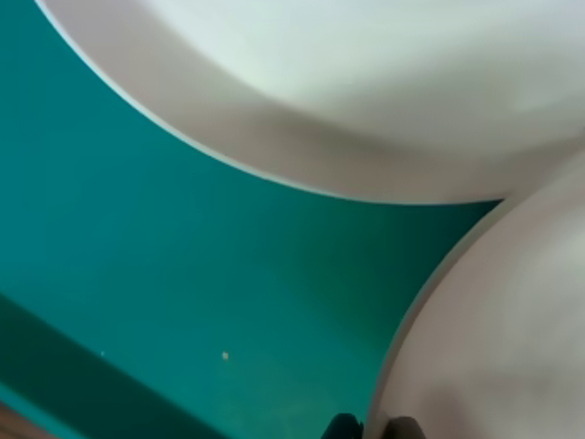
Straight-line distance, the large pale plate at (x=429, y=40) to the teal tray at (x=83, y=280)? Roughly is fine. Approximately 10cm
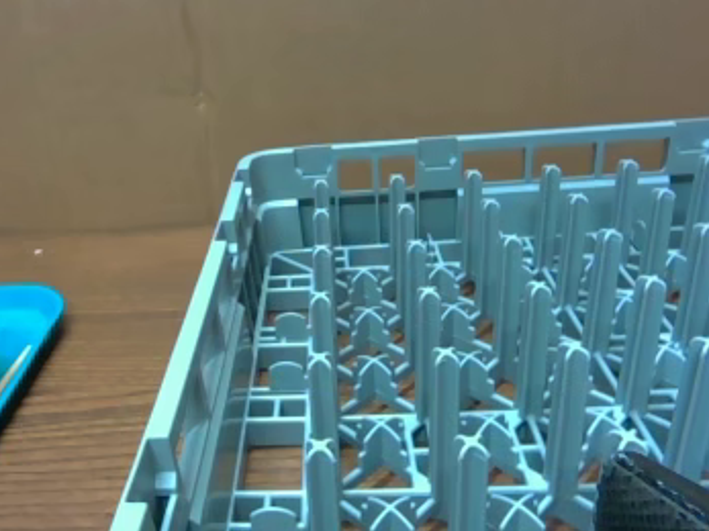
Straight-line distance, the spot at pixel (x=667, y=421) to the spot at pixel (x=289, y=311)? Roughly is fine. Approximately 24cm
